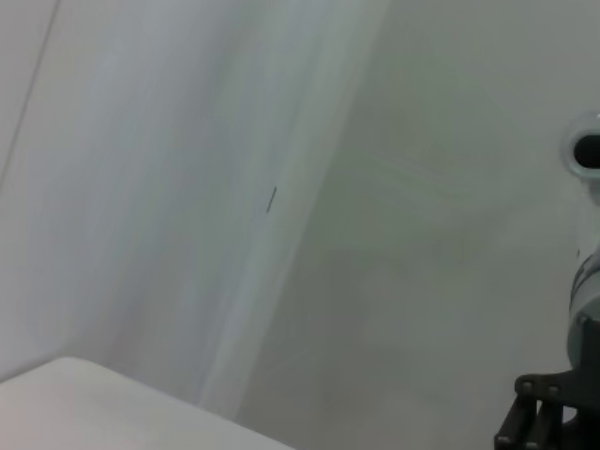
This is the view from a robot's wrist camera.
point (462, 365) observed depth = 1.71 m
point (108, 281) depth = 0.87 m
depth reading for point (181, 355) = 1.22 m
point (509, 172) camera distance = 1.65 m
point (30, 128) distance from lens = 0.63 m
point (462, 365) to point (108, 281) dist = 1.00 m
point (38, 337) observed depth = 0.77 m
